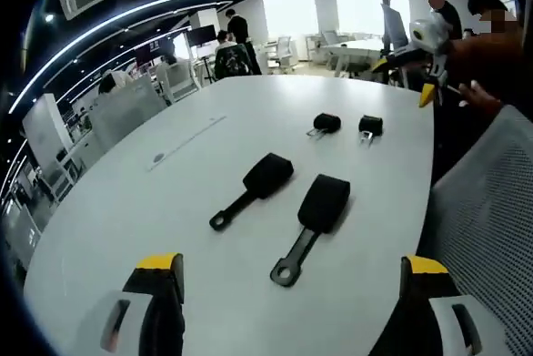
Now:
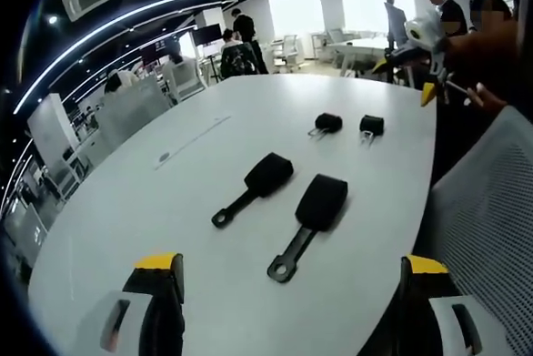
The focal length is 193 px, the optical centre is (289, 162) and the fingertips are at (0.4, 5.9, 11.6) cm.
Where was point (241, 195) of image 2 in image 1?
[240, 196]
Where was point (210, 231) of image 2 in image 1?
[208, 234]
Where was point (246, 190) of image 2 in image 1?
[244, 192]
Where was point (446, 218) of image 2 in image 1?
[446, 219]
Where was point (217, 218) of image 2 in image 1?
[215, 220]
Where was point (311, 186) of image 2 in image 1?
[313, 186]
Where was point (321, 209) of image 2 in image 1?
[323, 210]
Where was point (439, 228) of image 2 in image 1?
[440, 228]
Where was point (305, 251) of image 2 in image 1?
[308, 254]
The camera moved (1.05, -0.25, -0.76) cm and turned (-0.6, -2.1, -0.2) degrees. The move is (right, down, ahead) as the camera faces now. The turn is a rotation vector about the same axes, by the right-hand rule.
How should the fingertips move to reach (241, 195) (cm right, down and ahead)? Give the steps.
In image 1: (240, 196)
Lens distortion: small
With the camera's turn undone = (240, 196) rotated by (0.6, 2.1, 0.2) degrees = (247, 193)
Disparity in x = 247 − 241 = 6 px, too small to triangulate
Depth by eye ≈ 30.1 cm
Right of the camera ≈ -7.8 cm
Down from the camera ≈ 5.3 cm
Offset = (right, down, depth) − fingertips = (-7.8, 5.3, 30.1) − (0.4, 5.9, 11.6) = (-8.2, -0.6, 18.5) cm
Would the fingertips close on that exact spot? no
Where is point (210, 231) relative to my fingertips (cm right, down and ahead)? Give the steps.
In image 1: (208, 234)
Lens distortion: too large to triangulate
Depth by eye ≈ 26.5 cm
Right of the camera ≈ -12.2 cm
Down from the camera ≈ 10.6 cm
Offset = (right, down, depth) − fingertips = (-12.2, 10.6, 26.5) − (0.4, 5.9, 11.6) = (-12.6, 4.7, 14.9) cm
Would the fingertips close on that exact spot? no
